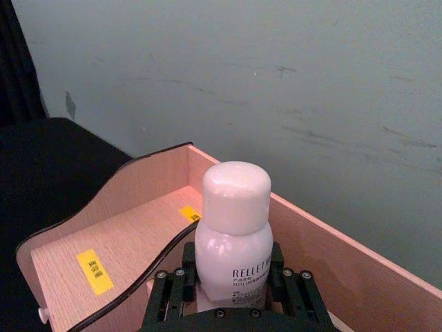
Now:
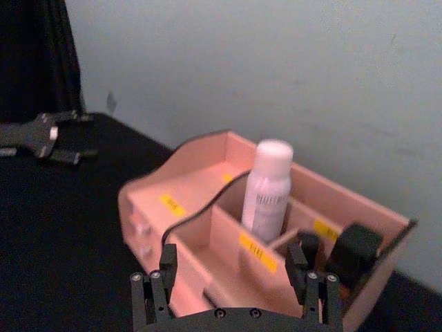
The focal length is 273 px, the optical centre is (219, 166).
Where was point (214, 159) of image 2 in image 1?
[172, 184]
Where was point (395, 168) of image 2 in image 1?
[437, 198]
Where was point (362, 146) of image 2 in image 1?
[384, 165]
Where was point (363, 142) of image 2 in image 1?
[385, 159]
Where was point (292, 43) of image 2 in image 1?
[273, 14]
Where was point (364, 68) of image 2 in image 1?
[387, 43]
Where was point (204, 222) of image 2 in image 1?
[136, 308]
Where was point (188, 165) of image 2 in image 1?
[132, 198]
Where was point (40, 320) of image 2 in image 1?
out of view
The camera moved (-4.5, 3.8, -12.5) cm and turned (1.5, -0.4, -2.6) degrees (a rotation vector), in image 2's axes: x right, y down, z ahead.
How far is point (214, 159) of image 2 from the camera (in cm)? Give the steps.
Match in image 1: (172, 184)
Lens distortion: small
Corrected for the turn = (172, 184) rotated by (-1.5, 0.4, 2.6) degrees = (173, 189)
Parallax in x = 173 − 214 = -41 px
Pixels from centre = 173 − 219 = -46 px
Depth = (focal length × move right − pixels from centre × move ahead) ÷ parallax = (273 × (-4.5) − (-46) × (-12.5)) ÷ (-41) = (-1228.5 − 575) ÷ (-41) = -1803.5 ÷ (-41) = 44.0 cm
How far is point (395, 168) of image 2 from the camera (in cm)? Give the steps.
Match in image 1: (437, 198)
Lens distortion: small
Corrected for the turn = (437, 198) rotated by (-1.5, 0.4, 2.6) degrees = (439, 215)
Parallax in y = 215 − 168 = 47 px
Pixels from centre = 215 − 166 = 49 px
Depth = (focal length × move down − pixels from centre × move ahead) ÷ parallax = (273 × 3.8 − 49 × (-12.5)) ÷ 47 = (1037.4 − (-612.5)) ÷ 47 = 1649.9 ÷ 47 = 35.1 cm
